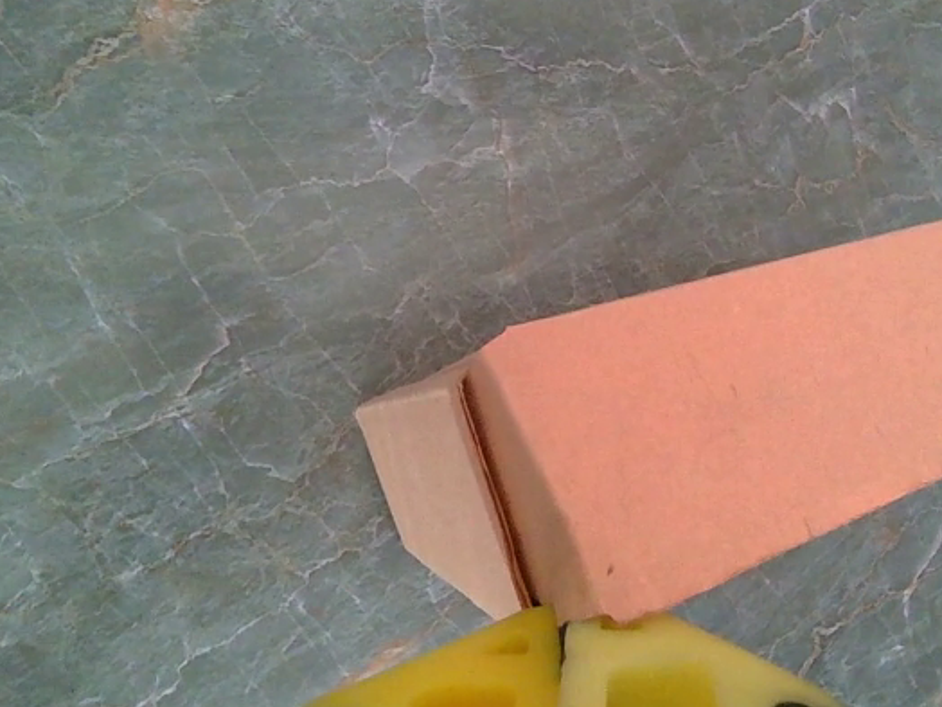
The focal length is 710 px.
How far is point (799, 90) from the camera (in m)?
0.242
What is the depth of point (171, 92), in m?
0.162
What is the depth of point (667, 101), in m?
0.220
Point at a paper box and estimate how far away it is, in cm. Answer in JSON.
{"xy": [626, 452], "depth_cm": 8.7}
